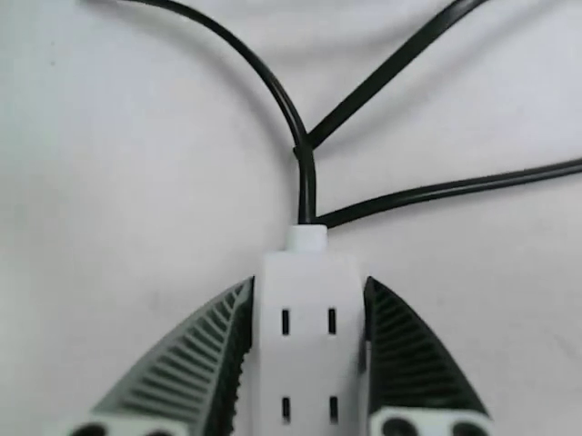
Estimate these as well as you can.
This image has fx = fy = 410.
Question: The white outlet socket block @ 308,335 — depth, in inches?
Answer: 4.3 in

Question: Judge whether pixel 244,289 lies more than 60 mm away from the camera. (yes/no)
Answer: yes

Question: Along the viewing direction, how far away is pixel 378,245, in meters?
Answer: 0.129 m

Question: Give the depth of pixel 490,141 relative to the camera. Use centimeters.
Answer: 12.6 cm

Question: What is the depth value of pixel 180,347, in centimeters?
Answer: 9.4 cm

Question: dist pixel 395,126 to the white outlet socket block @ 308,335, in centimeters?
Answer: 7.0 cm

